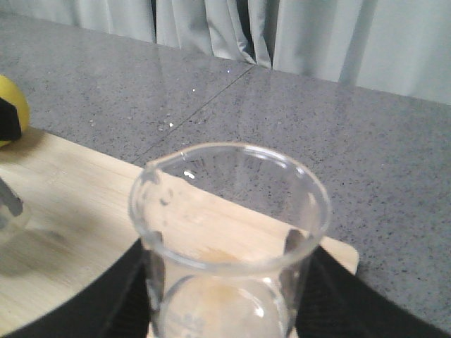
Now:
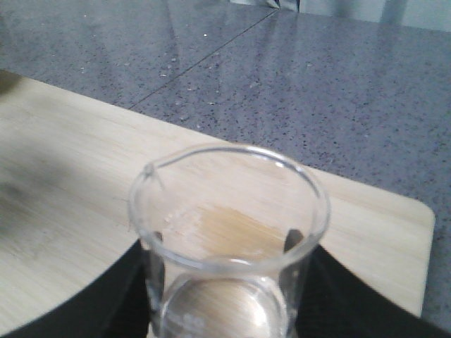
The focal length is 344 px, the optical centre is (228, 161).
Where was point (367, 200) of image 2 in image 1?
hidden
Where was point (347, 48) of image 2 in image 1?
[310, 107]
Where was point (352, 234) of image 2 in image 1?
hidden
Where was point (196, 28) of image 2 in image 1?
[186, 82]
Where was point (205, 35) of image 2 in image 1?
[193, 90]
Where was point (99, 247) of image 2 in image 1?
hidden
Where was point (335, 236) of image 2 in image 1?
hidden
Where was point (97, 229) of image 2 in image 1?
hidden
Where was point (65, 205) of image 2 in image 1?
[99, 248]
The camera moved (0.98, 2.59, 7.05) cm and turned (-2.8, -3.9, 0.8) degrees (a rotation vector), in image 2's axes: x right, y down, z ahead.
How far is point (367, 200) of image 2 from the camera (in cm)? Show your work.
Same point in image 1: hidden, so can't triangulate
Depth ≈ 16.8 cm
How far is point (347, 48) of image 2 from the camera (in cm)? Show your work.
Same point in image 1: (310, 107)
Lens distortion: small
With the camera's turn undone = (310, 107) rotated by (2.8, 3.9, -0.8) degrees = (335, 87)
Disparity in y = 87 - 48 = 39 px
Pixels from centre = 87 - 161 = -74 px
Depth = (focal length * move down - pixels from centre * move ahead) / disparity = (344 * 2.59 - (-74) * 7.05) / 39 = (890.96 - (-521.7)) / 39 = 1412.66 / 39 = 36.2 cm
